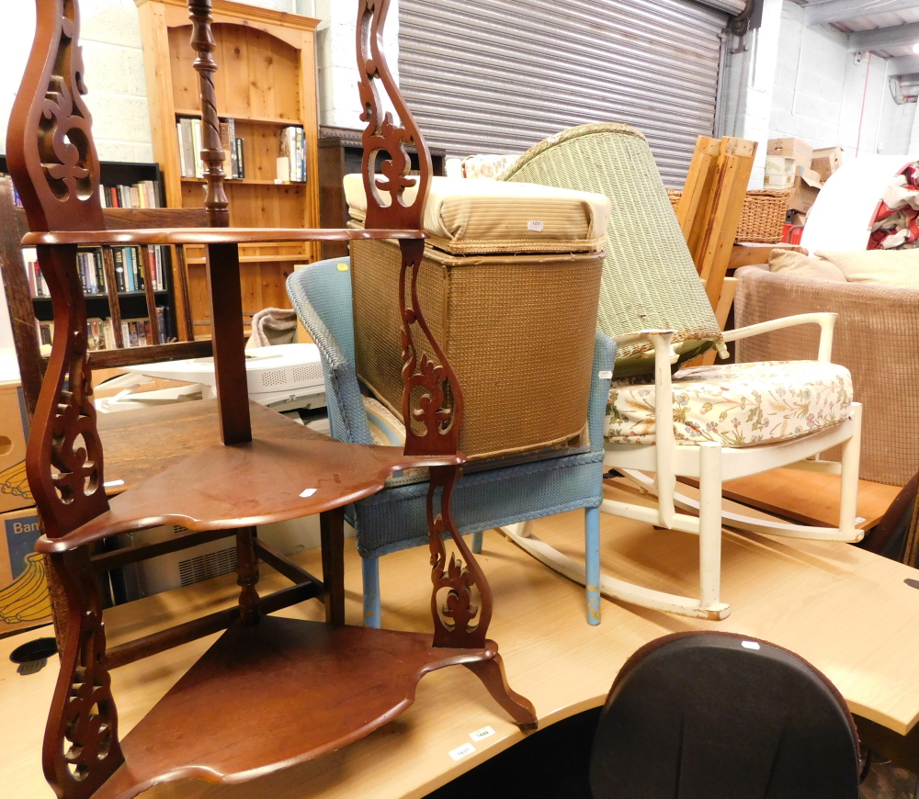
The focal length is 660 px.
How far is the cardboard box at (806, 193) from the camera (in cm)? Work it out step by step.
Opposite edges: (810, 169), (797, 212)
Real span ≈ 26.3 cm
Apparent span = √((810 - 797)² + (212 - 169)²) = 45 px
Distance from the camera = focal length × real span / apparent span = 660 × 26.3 / 45 = 385.7 cm
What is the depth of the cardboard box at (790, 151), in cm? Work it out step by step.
Opposite edges: (767, 141), (812, 156)
Real span ≈ 31.0 cm
Apparent span = √((812 - 767)² + (156 - 141)²) = 47 px
Distance from the camera = focal length × real span / apparent span = 660 × 31.0 / 47 = 435.3 cm
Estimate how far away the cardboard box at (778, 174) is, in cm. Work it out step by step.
Opposite edges: (780, 156), (780, 189)
Real span ≈ 17.9 cm
Apparent span = 189 - 156 = 33 px
Distance from the camera = focal length × real span / apparent span = 660 × 17.9 / 33 = 358.0 cm
